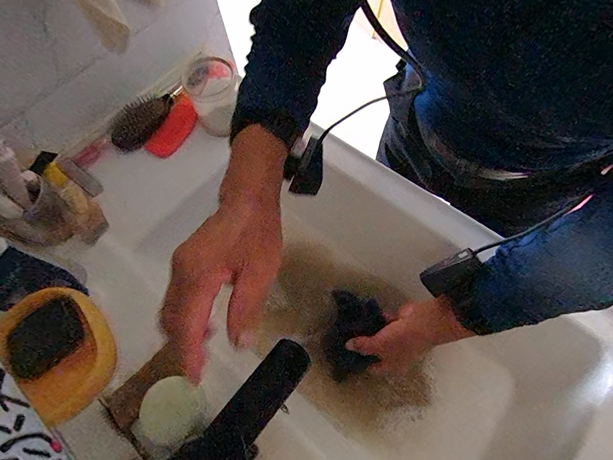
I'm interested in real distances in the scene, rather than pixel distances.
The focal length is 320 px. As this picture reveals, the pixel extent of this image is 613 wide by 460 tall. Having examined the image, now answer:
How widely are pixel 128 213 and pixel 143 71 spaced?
25.3cm

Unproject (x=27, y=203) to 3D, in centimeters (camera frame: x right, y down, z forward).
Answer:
(-37.3, -3.5, 42.8)

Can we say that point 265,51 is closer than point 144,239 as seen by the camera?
Yes

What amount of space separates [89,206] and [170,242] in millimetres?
118

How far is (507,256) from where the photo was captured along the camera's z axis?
36.5cm

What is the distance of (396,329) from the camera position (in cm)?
43.8

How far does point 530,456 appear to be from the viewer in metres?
0.394

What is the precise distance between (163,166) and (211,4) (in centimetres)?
32.3

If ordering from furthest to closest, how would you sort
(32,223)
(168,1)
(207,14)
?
(207,14) → (168,1) → (32,223)

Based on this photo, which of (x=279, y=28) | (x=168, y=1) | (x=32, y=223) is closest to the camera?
(x=279, y=28)

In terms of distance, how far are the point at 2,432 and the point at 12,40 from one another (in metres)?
0.489

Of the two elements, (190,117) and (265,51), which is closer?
(265,51)

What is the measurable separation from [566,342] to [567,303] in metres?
0.182

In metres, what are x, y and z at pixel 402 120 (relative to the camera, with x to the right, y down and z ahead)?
(0.167, -0.190, 0.557)

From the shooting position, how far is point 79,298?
337mm

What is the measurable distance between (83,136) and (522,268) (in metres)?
0.667

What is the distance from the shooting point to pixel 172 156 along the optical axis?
0.549 m

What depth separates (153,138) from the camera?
0.554 metres

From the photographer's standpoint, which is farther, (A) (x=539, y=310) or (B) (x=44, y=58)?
(B) (x=44, y=58)

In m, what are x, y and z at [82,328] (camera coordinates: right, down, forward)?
(-0.229, 0.100, 0.326)

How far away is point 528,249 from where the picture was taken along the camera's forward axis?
0.350 meters

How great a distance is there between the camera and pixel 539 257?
340mm

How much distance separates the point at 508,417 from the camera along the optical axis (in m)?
0.441
